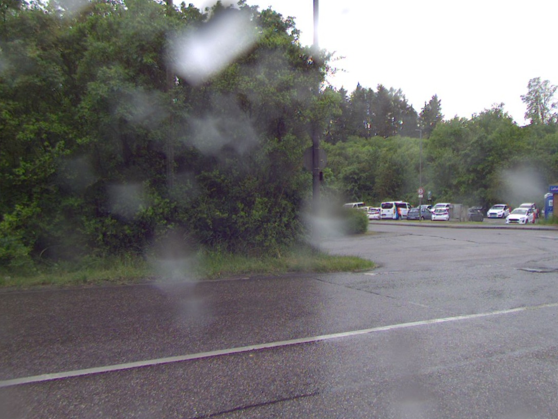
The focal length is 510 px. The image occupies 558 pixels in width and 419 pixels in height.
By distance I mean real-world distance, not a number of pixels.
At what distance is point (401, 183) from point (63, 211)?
218 ft

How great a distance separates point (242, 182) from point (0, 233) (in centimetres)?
490

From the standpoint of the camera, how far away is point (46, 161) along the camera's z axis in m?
9.14

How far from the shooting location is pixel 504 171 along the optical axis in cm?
6087

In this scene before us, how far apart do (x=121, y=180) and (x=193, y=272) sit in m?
2.46

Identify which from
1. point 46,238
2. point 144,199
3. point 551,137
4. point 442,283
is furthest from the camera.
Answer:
point 551,137

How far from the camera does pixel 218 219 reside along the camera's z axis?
11.9m

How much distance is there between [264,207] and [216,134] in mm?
1883

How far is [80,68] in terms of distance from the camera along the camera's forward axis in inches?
393

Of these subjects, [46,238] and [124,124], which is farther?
[46,238]

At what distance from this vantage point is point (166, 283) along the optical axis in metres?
9.51

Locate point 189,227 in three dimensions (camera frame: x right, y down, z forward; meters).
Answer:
(-1.89, 0.36, 10.62)

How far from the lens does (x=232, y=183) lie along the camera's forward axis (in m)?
12.0

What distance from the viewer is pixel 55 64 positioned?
9.38 m

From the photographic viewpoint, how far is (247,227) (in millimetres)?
11673

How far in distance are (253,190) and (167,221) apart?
2417mm

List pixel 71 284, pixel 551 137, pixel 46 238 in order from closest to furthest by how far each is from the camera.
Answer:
pixel 71 284 → pixel 46 238 → pixel 551 137

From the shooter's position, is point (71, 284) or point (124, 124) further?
point (124, 124)

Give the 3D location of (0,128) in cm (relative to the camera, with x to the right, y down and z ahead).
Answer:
(-481, -133, 870)

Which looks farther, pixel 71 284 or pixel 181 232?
pixel 181 232

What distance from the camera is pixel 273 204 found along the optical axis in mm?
11636

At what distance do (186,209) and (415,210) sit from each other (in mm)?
43816

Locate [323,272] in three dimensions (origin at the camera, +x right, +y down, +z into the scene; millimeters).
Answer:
(916, 1231, 10510)
